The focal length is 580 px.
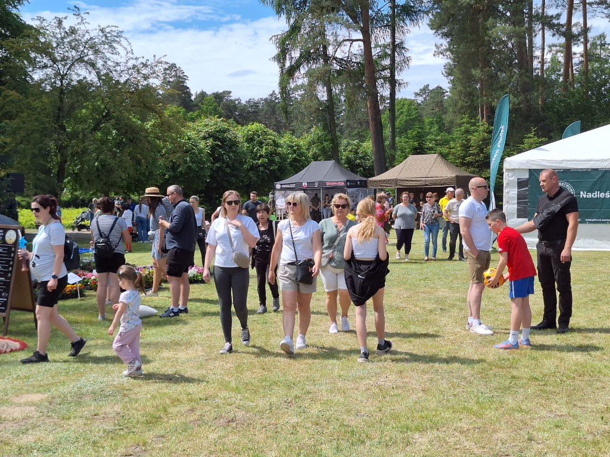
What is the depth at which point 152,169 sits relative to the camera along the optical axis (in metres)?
24.6

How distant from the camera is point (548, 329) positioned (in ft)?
23.0

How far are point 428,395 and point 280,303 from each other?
4.82m

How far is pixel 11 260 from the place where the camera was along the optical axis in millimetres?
7293

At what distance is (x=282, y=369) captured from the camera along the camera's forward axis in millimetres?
5555

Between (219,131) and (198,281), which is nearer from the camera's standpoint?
(198,281)

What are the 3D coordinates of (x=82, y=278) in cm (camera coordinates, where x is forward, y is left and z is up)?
(1069, 412, -92)

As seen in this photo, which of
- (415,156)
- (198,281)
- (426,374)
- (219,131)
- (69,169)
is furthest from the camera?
(219,131)

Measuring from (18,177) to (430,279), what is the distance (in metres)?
9.18

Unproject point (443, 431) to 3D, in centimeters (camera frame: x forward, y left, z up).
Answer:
(398, -96, -140)

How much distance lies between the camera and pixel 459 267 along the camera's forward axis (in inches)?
502

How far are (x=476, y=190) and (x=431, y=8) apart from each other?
2868 cm

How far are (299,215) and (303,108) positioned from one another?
2531 cm

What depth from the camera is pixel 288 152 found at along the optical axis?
132 ft

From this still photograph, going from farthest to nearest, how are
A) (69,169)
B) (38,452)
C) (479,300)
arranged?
(69,169), (479,300), (38,452)

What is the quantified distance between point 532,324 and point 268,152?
32.5m

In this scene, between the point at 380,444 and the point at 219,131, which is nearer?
the point at 380,444

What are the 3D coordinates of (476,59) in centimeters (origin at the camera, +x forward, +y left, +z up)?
(3328, -991, 977)

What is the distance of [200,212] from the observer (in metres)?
11.7

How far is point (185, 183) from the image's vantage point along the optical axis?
107 ft

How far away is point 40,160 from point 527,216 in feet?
55.3

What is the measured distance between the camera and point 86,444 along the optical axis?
12.7 feet

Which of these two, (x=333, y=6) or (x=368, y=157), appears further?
(x=368, y=157)
